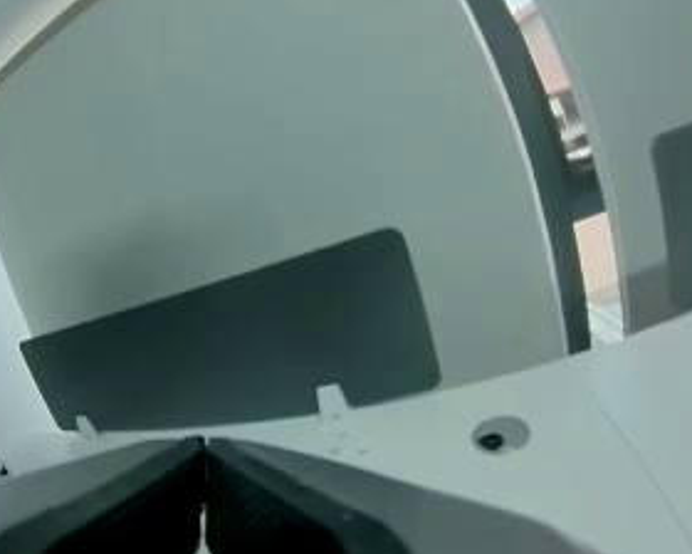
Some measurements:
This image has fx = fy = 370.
- the spot at (x=433, y=456) depth from viewpoint: 445 mm
- camera range to the spot at (x=164, y=290): 692 mm
- camera proximity the spot at (x=312, y=409) vs the spot at (x=238, y=253): The spot at (x=312, y=409)
- the spot at (x=171, y=169) range from camera: 630 mm
- straight-line distance the spot at (x=433, y=456) to the spot at (x=164, y=290): 561 mm
- depth at the spot at (x=342, y=28): 566 mm
- the spot at (x=169, y=53) depth: 573 mm
